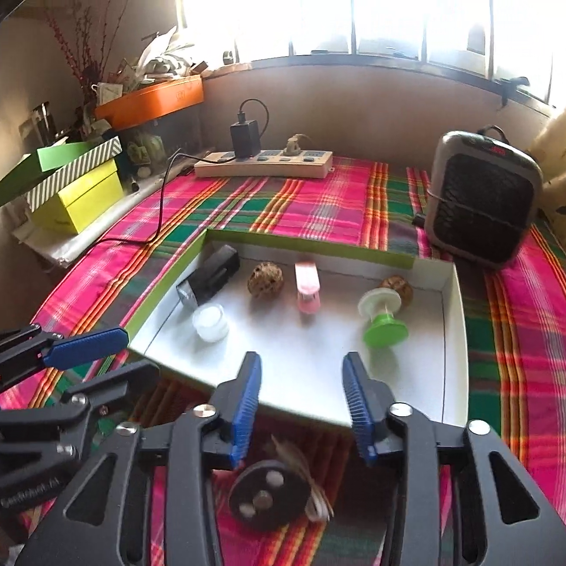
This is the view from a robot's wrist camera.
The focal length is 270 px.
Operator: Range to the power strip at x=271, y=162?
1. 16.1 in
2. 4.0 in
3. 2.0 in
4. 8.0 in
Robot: 1
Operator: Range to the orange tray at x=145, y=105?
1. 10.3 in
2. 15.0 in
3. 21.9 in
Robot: 2
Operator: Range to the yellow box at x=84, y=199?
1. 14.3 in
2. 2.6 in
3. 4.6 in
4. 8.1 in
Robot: 1
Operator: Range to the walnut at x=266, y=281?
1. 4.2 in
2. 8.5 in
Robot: 2
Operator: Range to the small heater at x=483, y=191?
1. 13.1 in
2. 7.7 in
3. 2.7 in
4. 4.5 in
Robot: 2
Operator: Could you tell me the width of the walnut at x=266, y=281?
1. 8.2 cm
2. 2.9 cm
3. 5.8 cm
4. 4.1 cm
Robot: 2
